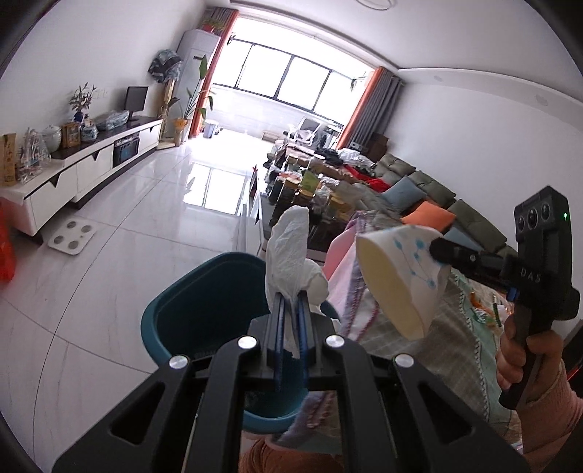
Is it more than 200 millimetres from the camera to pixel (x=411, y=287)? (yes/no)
No.
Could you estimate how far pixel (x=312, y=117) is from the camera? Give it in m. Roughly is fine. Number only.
4.22
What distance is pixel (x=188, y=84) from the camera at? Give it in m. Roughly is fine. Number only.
2.13
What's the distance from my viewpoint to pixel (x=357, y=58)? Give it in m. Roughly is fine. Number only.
2.61
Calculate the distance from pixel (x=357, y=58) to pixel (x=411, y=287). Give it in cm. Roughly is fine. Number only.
402
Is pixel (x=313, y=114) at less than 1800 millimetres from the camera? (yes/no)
No.
